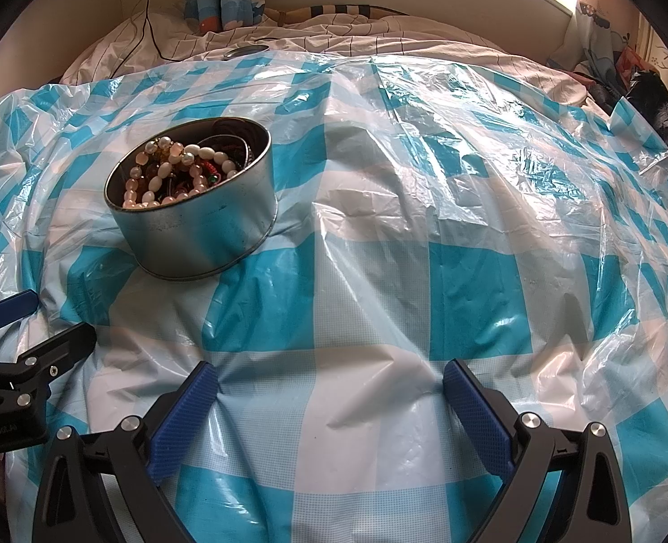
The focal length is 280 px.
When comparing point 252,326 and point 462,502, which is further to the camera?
point 252,326

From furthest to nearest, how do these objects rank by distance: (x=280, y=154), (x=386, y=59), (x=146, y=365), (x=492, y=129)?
(x=386, y=59) > (x=492, y=129) > (x=280, y=154) > (x=146, y=365)

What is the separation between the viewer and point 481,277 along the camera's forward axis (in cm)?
11.9

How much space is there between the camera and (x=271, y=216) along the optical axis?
0.14 m

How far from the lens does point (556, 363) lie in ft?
0.33

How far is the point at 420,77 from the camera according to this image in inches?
11.37

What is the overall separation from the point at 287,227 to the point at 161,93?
403 mm

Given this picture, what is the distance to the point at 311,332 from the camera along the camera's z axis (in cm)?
10.4

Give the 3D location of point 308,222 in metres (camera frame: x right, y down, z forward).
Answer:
(-0.013, -0.024, 0.136)

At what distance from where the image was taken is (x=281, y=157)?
0.19 m

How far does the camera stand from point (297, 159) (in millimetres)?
180

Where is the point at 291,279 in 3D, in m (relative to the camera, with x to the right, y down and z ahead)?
(-0.018, 0.003, 0.119)

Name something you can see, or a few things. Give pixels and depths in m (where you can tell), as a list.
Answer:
- tin [199, 229]: 0.111 m
- white striped duvet [375, 33]
- jewelry [176, 170]: 0.137 m
- black cable [149, 28]

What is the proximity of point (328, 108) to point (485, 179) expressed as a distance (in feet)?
0.45

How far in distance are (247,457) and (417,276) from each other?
0.10 meters

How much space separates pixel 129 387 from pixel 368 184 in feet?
0.50

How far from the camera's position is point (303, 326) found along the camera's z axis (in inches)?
4.15

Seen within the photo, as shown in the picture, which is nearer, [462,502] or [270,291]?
[462,502]
